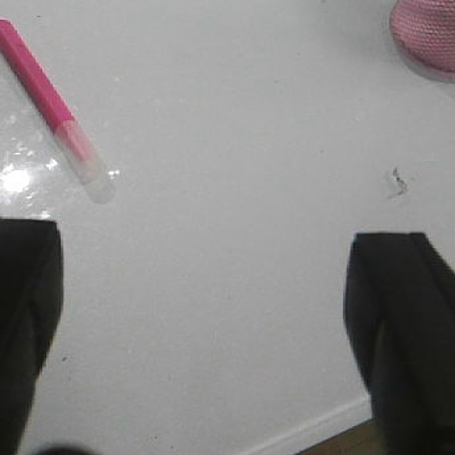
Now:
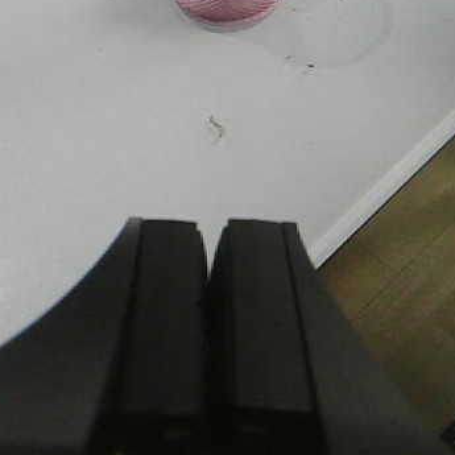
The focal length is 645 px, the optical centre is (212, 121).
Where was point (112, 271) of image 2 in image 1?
on the gripper
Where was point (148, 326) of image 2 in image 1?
on the gripper
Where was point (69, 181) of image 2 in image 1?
[235, 181]
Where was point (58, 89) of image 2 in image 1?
[248, 80]
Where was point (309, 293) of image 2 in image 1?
on the gripper
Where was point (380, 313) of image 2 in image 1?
hidden
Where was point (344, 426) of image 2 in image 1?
on the gripper
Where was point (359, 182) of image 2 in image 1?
out of view
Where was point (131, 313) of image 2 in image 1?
on the gripper
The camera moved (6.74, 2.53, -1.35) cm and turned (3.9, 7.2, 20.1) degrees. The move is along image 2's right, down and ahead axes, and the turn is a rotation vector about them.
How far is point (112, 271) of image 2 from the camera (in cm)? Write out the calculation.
In image 1: it moves with the camera, so can't triangulate
Depth ≈ 9.6 cm
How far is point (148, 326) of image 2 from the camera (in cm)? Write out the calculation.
In image 1: it moves with the camera, so can't triangulate
Depth ≈ 8.5 cm
